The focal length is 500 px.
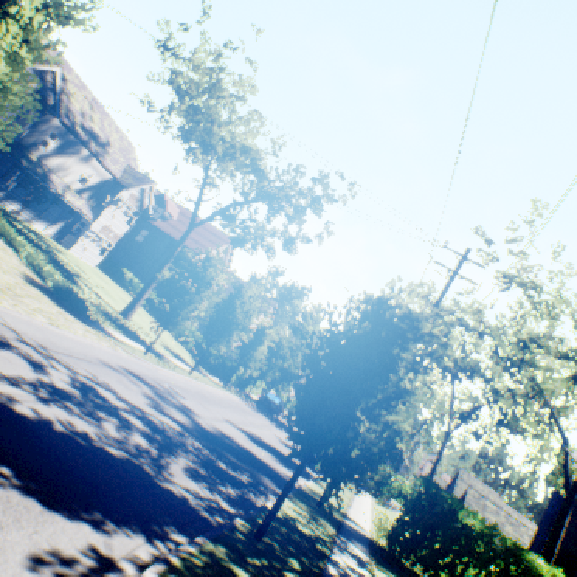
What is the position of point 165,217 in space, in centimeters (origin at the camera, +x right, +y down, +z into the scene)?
(-1386, -832, 5632)

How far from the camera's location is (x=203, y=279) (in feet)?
85.5

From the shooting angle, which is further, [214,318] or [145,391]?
[214,318]

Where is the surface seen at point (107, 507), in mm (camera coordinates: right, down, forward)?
(-2678, 3187, 8199)

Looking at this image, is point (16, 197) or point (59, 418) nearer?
point (59, 418)

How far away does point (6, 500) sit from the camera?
6.48 metres

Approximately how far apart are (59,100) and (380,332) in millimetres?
28962

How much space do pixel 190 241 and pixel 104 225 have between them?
1308 cm

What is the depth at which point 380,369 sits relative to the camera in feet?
35.4

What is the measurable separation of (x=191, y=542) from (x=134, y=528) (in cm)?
110

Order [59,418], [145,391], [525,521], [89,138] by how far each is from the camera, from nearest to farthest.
[59,418], [145,391], [89,138], [525,521]

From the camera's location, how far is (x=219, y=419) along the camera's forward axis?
24.0 metres

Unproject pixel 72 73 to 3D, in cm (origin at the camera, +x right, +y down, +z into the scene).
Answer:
(-1687, -1689, 3741)

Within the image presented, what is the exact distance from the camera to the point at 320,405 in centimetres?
1095

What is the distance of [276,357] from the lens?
48.2 meters

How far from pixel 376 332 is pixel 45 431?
6588 millimetres

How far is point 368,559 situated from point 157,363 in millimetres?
13801

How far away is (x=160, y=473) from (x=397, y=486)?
167 feet

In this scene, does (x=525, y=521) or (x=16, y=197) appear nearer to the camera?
(x=16, y=197)

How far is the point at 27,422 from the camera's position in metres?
8.97

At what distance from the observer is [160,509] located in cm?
956

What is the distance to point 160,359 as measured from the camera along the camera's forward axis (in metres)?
29.1

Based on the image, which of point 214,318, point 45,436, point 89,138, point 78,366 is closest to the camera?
point 45,436
